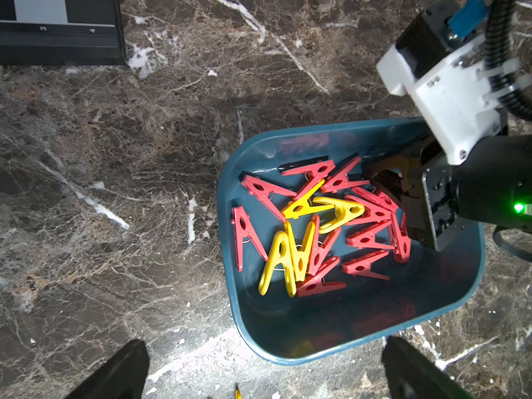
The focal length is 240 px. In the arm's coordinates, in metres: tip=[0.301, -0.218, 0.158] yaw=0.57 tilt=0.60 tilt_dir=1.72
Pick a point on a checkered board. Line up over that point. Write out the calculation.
Checkered board: at (20, 30)
Spot straight below the gripper: (233, 296)
Gap right in the image ≈ -0.149 m
Gap up in the image ≈ 0.179 m
Image right, in the arm's axes = (cos(yaw), sin(yaw)) = (cos(0.57), sin(0.57)) = (0.842, 0.540)
Image up, in the arm's axes = (-sin(yaw), cos(yaw)) = (-0.540, 0.842)
Move = gap right × image right + gap up × image up = -0.149 × (0.842, 0.540) + 0.179 × (-0.540, 0.842) = (-0.222, 0.070) m
New position = tip + move = (0.301, -0.218) + (-0.222, 0.070) = (0.079, -0.148) m
Distance to move = √((-0.222)² + 0.070²) = 0.233 m
Already lined up (within 0.02 m)? 0.233 ≥ 0.02, so no
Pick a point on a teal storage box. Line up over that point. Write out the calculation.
Teal storage box: at (353, 330)
Spot straight below the gripper: (233, 296)
Gap right in the image ≈ 0.101 m
Gap up in the image ≈ -0.036 m
Image right, in the arm's axes = (cos(yaw), sin(yaw)) = (cos(0.57), sin(0.57)) = (0.842, 0.540)
Image up, in the arm's axes = (-sin(yaw), cos(yaw)) = (-0.540, 0.842)
Move = gap right × image right + gap up × image up = 0.101 × (0.842, 0.540) + (-0.036) × (-0.540, 0.842) = (0.104, 0.024) m
New position = tip + move = (0.301, -0.218) + (0.104, 0.024) = (0.405, -0.194) m
Distance to move = √(0.104² + 0.024²) = 0.107 m
Already lined up (within 0.02 m)? 0.107 ≥ 0.02, so no
